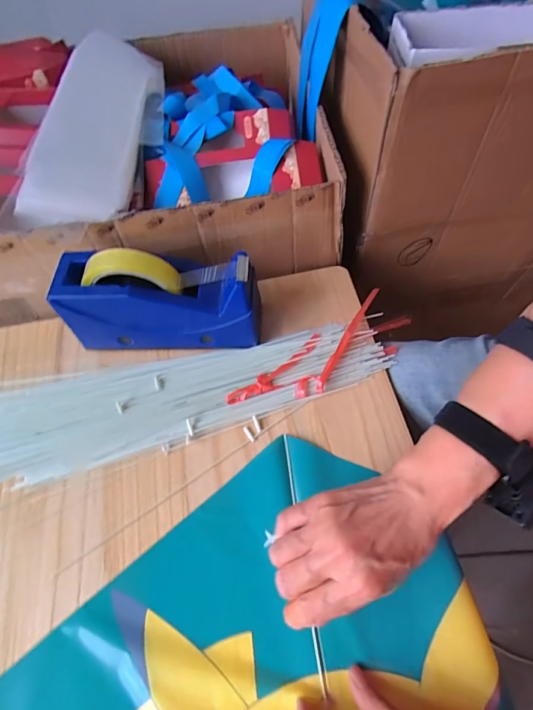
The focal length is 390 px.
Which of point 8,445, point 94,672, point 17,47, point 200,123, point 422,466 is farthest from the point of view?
point 17,47

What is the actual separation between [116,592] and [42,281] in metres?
0.350

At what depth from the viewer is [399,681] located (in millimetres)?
296

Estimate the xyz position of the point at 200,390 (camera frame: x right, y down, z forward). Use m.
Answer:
(-0.070, 0.038, 0.416)

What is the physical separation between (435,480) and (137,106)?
0.524 metres

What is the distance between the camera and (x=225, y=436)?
15.59 inches

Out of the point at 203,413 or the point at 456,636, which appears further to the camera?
the point at 203,413

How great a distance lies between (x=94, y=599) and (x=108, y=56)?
2.052ft

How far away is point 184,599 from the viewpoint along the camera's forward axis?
32.9cm

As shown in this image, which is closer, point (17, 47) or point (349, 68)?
point (349, 68)

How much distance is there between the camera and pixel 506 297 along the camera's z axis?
2.244ft

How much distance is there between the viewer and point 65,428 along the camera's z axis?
40.5cm

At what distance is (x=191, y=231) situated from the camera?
0.439m

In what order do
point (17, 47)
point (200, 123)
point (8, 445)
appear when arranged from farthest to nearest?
point (17, 47) → point (200, 123) → point (8, 445)

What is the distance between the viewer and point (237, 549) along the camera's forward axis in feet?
1.137

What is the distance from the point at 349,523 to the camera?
260 mm

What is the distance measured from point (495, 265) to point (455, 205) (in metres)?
0.163

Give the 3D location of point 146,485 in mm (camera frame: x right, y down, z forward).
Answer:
(-116, 126, 378)

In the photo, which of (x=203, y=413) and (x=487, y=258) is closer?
(x=203, y=413)

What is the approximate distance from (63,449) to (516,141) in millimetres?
582

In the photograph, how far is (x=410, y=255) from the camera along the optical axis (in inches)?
21.84

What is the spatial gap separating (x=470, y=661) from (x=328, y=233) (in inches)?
16.70

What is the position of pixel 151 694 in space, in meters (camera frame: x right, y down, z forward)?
(-0.088, 0.261, 0.299)
